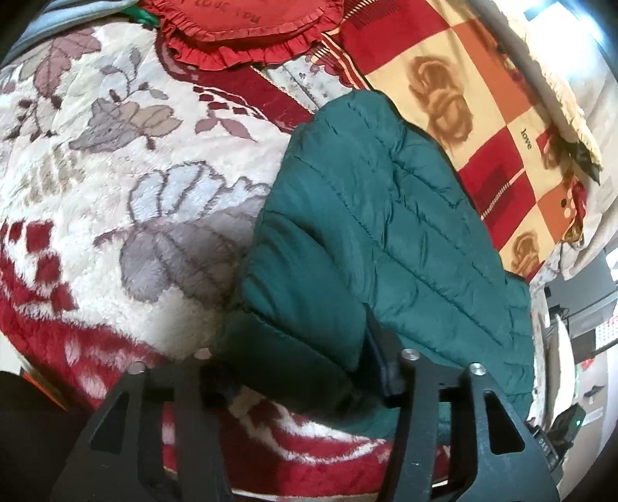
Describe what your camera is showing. A dark green quilted garment lies folded on a red and white floral blanket, with a red ruffled item and checked rose-print fabric behind it and black gripper parts in the foreground.
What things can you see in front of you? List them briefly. Green padded garment, floral blanket, checked rose-print fabric, red ruffled item, black gripper
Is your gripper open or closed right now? Open
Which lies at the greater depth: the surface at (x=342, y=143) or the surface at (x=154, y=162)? The surface at (x=154, y=162), it's more distant.
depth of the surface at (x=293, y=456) Its depth is about 0.128 m.
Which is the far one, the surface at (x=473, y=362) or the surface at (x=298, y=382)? The surface at (x=473, y=362), by depth.
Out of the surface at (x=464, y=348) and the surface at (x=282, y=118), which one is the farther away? The surface at (x=282, y=118), I'd say.
